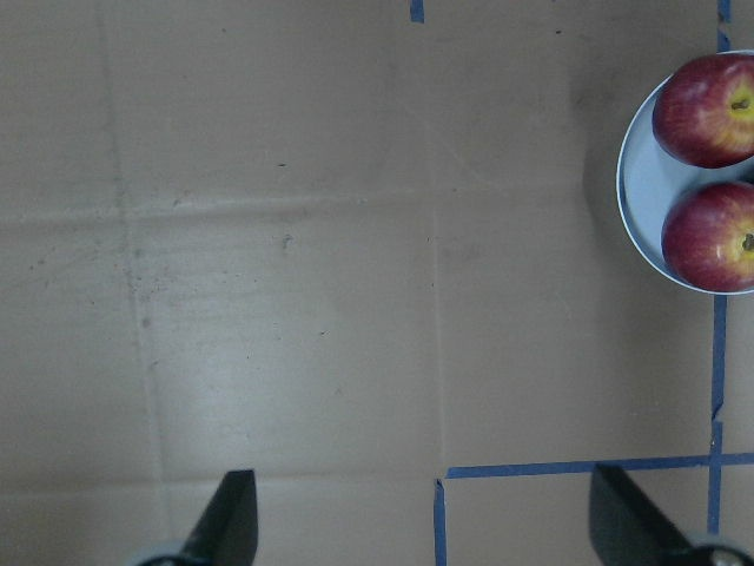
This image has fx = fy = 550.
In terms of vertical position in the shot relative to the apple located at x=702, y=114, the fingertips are further down.
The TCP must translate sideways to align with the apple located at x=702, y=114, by 0.201 metres right.
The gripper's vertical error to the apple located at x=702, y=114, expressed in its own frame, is 0.149 metres up.
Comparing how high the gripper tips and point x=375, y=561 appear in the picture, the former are higher.
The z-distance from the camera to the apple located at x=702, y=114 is 0.363 metres.
